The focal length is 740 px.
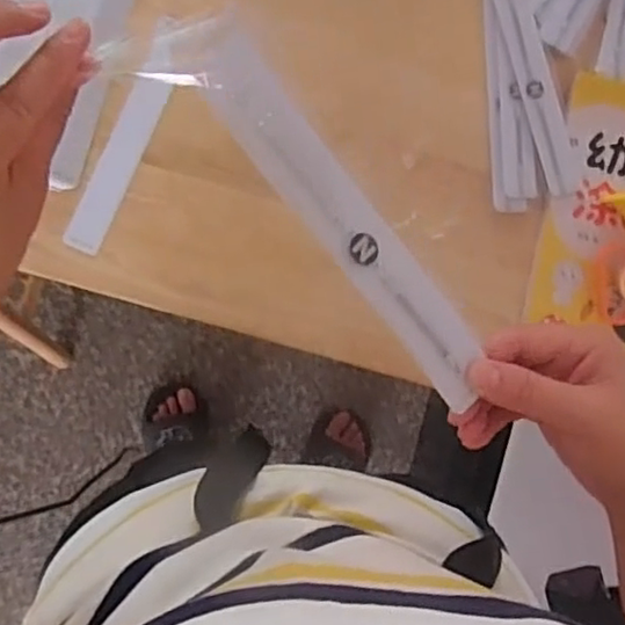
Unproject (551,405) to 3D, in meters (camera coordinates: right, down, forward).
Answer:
(0.110, 0.042, 0.338)

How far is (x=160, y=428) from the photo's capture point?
1.245 m

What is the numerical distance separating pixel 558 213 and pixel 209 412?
81.2 cm

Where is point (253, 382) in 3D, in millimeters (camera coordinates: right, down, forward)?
(-102, 119, 1292)

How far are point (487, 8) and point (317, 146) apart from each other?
0.397m

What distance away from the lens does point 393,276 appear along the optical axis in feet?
1.093

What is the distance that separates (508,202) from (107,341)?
0.836m

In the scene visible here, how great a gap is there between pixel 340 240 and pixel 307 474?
8.53 inches

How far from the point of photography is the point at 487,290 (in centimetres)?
63.1

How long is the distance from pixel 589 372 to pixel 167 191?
1.257ft

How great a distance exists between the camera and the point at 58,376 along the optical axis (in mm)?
1256

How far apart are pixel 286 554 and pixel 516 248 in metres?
0.363

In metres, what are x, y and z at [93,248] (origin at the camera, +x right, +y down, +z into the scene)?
(-0.177, -0.053, 0.598)

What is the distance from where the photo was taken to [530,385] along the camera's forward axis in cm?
34.1

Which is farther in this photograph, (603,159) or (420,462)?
(420,462)

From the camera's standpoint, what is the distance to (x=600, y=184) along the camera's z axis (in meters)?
0.624

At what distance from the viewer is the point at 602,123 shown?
2.062ft

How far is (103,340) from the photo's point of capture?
126.4 cm

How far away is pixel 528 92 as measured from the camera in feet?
2.033
